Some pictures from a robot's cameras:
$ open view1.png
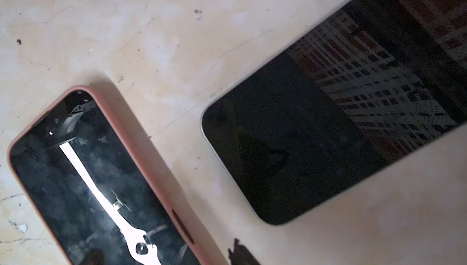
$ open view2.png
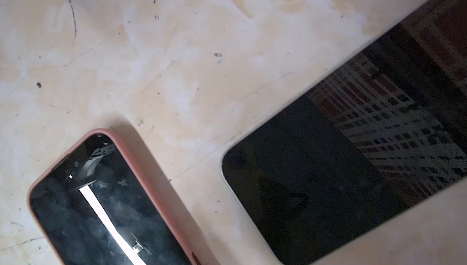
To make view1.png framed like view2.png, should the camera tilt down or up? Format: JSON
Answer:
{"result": "up"}
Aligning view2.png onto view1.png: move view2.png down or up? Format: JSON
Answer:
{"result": "up"}
